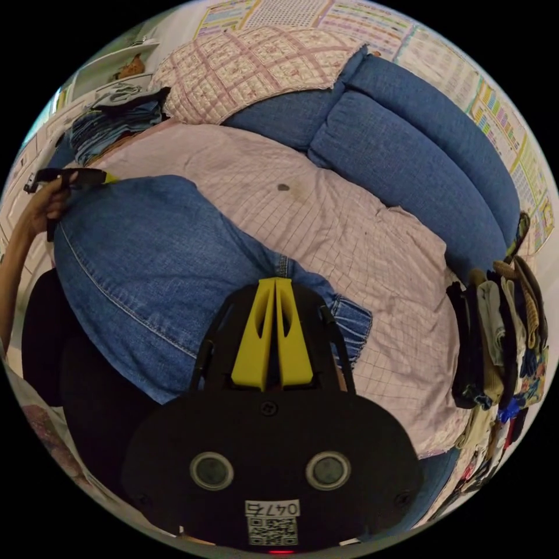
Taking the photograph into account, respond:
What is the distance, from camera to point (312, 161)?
717mm

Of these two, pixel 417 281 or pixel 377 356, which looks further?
pixel 417 281

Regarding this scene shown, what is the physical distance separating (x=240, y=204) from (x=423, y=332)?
2.299 feet

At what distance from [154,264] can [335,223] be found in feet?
1.66

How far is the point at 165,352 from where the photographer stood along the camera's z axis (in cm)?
18.9

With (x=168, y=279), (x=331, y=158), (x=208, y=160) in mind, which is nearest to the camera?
(x=168, y=279)

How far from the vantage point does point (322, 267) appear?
1.295ft

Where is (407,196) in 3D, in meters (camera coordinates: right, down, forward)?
(0.610, -0.425, 0.584)

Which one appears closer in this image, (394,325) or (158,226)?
(158,226)

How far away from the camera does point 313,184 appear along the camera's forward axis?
584mm

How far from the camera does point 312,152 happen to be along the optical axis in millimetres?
699

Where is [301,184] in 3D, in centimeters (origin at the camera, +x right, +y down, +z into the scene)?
(7.6, -38.4, 55.9)

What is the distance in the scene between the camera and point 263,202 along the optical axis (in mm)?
446

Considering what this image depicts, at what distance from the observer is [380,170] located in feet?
1.86

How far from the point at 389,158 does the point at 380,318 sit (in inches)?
28.04

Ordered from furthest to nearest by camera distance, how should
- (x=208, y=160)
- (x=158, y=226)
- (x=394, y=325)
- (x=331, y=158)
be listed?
(x=331, y=158)
(x=208, y=160)
(x=394, y=325)
(x=158, y=226)

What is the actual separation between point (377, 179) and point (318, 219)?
0.47m

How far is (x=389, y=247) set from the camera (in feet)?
1.76

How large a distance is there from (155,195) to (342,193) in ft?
2.23

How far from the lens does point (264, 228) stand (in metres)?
0.40

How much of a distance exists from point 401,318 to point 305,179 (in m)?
0.62

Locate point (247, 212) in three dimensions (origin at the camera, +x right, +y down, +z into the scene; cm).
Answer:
(-9.2, -19.2, 41.1)
